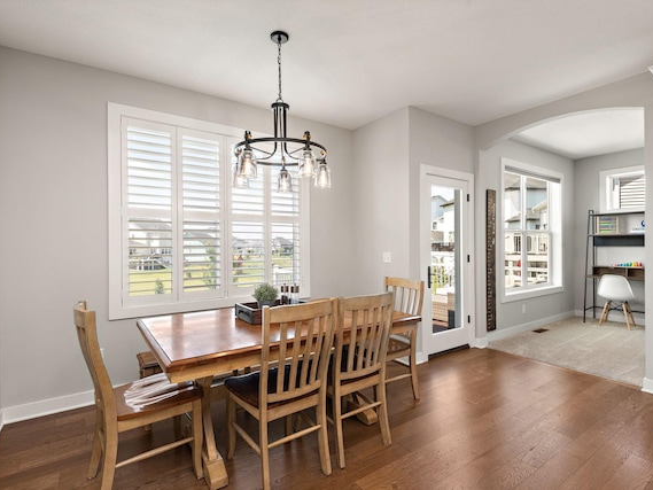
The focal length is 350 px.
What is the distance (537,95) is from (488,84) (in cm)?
68

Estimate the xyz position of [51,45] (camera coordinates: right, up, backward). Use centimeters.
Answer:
(-207, 150, -263)

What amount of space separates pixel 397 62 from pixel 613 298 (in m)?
4.98

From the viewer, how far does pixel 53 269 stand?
279cm

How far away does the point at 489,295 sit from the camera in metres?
4.79

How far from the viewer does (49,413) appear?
108 inches

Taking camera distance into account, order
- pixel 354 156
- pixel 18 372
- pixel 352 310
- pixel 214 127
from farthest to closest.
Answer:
pixel 354 156, pixel 214 127, pixel 18 372, pixel 352 310

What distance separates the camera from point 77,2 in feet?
7.16

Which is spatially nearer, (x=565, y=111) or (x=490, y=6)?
(x=490, y=6)

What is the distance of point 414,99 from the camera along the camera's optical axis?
3.72 meters

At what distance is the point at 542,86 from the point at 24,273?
479cm

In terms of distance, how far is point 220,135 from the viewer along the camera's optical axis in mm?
3592

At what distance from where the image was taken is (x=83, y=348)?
5.84 feet

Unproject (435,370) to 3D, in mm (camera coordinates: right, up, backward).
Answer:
(1139, -1308, -3726)

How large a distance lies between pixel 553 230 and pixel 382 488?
5779 mm

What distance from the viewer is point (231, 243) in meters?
3.66

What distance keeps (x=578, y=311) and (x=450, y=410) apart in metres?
5.02

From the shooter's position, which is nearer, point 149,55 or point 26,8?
point 26,8

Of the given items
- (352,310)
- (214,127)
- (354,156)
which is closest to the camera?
(352,310)

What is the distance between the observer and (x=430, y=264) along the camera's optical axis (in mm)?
4152

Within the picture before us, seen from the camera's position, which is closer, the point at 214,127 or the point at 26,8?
the point at 26,8

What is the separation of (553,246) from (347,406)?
5191 millimetres

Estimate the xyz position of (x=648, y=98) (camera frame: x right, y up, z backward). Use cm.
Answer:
(281, 128, -314)
